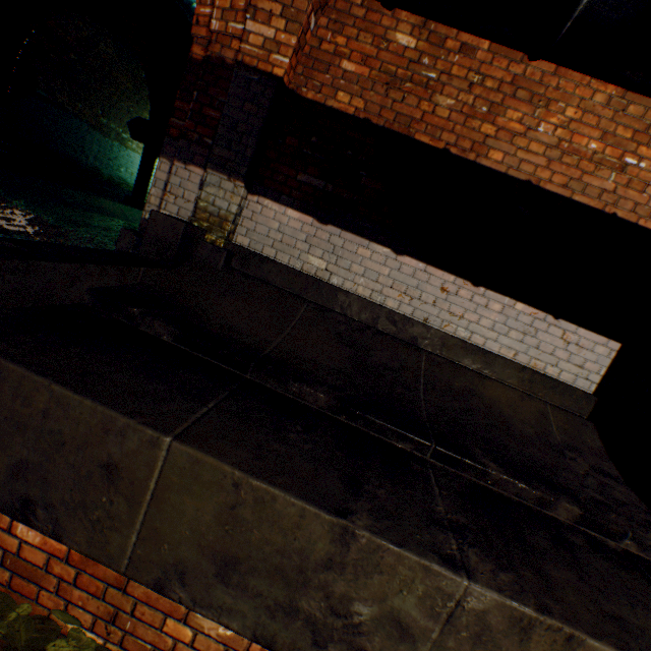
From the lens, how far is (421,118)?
123 inches

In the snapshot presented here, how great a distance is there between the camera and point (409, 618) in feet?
4.14

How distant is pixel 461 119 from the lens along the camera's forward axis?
307cm

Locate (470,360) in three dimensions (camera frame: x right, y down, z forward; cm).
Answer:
(145, 35, 326)

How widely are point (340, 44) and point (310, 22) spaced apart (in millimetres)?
316

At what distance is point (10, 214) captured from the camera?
4641mm

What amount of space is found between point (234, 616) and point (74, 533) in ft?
2.56

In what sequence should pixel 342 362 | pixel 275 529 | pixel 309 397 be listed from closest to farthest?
pixel 275 529
pixel 309 397
pixel 342 362

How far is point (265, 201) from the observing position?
11.2 ft

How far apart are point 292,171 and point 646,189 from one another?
3.29 meters

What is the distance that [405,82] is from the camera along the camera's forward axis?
10.2 feet

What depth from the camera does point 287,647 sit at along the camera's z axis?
1.35 meters

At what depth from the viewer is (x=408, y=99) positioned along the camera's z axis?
3109mm

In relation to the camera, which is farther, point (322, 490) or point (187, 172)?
point (187, 172)

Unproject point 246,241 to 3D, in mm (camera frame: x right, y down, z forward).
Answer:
(-847, -902, 3498)

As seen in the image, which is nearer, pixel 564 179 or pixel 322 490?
pixel 322 490

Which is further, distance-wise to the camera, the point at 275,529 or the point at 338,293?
the point at 338,293

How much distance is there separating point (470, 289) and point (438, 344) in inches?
24.9

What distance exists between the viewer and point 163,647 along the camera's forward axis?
60.0 inches

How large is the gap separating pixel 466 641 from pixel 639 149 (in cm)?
397

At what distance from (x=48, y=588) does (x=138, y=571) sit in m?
0.59

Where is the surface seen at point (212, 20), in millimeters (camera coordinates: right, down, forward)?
(-1094, -2939, 3141)

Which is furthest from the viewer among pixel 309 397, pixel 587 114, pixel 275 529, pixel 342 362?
pixel 587 114
